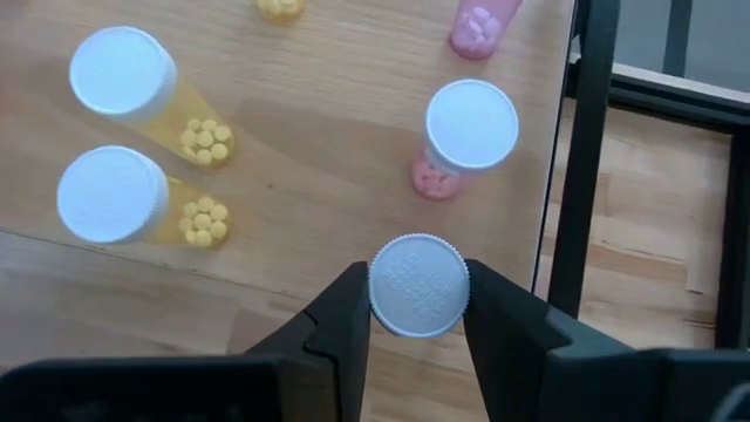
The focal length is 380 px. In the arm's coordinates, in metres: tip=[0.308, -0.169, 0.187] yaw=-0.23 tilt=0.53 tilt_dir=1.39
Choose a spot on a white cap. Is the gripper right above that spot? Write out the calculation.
White cap: pixel (113, 188)
Going straight down, the gripper lands at: (419, 275)
Gap right in the picture ~ -0.083 m
Gap up in the picture ~ 0.023 m
Picture right, in the arm's axes = (cos(yaw), sin(yaw)) = (cos(-0.23), sin(-0.23)) = (0.974, -0.228)
Picture up, in the arm's axes = (-sin(yaw), cos(yaw)) = (0.228, 0.974)
Move = gap right * picture right + gap up * picture up = -0.083 * (0.974, -0.228) + 0.023 * (0.228, 0.974) = (-0.076, 0.041) m
Target = tip + move = (0.308, -0.169) + (-0.076, 0.041) = (0.232, -0.128) m
Distance to move = sqrt((-0.076)**2 + 0.041**2) = 0.086 m
Lined up (within 0.02 m)? 0.086 >= 0.02, so no
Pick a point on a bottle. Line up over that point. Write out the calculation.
Bottle: pixel (129, 86)
Going straight down, the gripper lands at: (419, 275)
Gap right in the picture ~ -0.082 m
Gap up in the picture ~ 0.052 m
Picture right, in the arm's axes = (cos(yaw), sin(yaw)) = (cos(-0.23), sin(-0.23)) = (0.974, -0.228)
Picture up, in the arm's axes = (-sin(yaw), cos(yaw)) = (0.228, 0.974)
Move = gap right * picture right + gap up * picture up = -0.082 * (0.974, -0.228) + 0.052 * (0.228, 0.974) = (-0.068, 0.069) m
Target = tip + move = (0.308, -0.169) + (-0.068, 0.069) = (0.240, -0.100) m
Distance to move = sqrt((-0.068)**2 + 0.069**2) = 0.097 m
Lined up already (within 0.02 m)? 0.097 >= 0.02, so no
